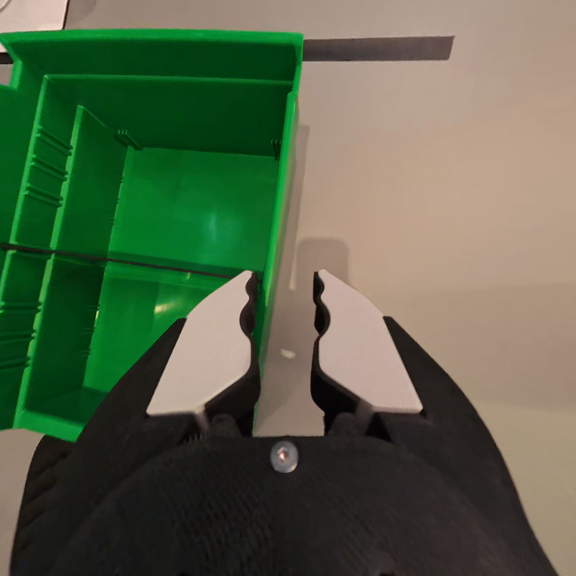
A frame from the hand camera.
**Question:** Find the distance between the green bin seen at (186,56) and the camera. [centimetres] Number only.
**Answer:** 16.0

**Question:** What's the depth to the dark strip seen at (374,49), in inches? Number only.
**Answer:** 9.4

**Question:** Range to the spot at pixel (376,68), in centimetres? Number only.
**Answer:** 23.6

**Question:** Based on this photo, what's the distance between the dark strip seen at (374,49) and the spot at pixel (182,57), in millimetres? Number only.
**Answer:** 191

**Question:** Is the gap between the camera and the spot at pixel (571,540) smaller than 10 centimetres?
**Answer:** no

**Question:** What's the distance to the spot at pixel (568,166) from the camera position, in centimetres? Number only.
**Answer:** 20.8

